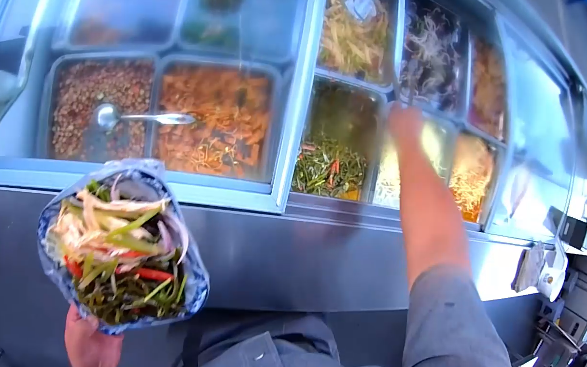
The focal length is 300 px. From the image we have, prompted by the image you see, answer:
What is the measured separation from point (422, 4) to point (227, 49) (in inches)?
25.38

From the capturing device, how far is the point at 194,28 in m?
0.599

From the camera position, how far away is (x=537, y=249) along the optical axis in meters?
0.806

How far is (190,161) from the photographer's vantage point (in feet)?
2.158

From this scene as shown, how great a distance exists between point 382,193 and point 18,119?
1000 millimetres

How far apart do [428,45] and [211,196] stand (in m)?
0.785

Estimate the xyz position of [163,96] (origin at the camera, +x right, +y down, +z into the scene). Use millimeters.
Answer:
(-291, -208, 618)

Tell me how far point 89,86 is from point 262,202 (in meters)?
0.509

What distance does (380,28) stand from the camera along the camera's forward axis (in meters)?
0.774

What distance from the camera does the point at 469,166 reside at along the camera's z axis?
89.1 cm

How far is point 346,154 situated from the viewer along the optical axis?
75.9 cm

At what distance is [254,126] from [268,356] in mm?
508

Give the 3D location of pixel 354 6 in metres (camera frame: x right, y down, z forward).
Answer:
(0.183, -0.524, 0.748)

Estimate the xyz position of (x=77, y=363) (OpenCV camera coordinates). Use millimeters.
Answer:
(-276, 220, 251)

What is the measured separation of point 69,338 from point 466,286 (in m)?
0.483

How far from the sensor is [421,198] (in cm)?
41.4

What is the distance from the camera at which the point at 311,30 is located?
46.7cm

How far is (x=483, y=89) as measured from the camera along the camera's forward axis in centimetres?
88.7
